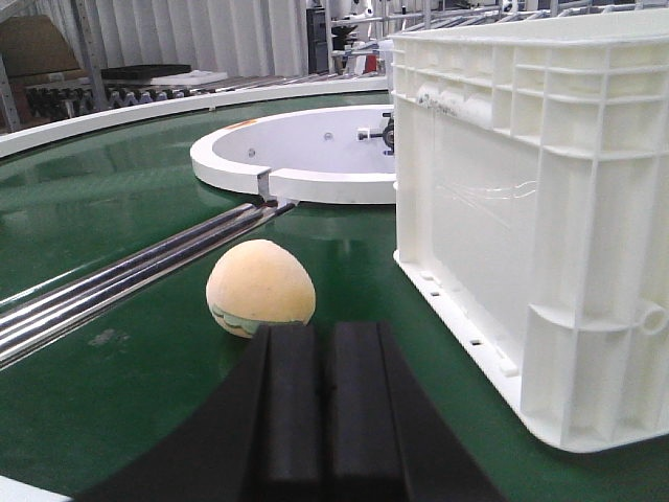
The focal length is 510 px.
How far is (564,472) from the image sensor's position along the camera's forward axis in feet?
0.926

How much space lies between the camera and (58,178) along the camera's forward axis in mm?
1000

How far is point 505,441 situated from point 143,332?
29.7cm

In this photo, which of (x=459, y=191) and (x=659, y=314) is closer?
(x=659, y=314)

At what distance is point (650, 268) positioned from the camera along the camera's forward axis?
0.260 meters

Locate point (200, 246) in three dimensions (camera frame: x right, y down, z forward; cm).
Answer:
(-14.3, 2.1, 61.6)

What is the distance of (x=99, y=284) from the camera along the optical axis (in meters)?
0.544

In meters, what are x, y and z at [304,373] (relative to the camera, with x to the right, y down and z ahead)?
(-0.003, 0.027, 0.095)

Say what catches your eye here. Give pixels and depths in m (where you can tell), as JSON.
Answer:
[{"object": "ribbed white wall", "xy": [522, 209], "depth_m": 0.303}, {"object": "plush", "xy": [260, 288], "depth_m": 0.389}, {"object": "white inner ring", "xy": [302, 157]}]

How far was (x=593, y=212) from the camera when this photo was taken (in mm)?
243

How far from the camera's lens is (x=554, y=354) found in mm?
288

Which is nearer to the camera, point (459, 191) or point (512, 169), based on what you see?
point (512, 169)

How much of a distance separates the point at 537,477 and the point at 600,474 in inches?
1.31

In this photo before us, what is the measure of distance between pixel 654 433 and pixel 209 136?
934 mm

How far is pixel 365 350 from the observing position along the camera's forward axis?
0.329 feet

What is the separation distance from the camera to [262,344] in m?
0.104

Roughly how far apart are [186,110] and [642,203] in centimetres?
157.7

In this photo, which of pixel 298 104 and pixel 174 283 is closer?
pixel 174 283
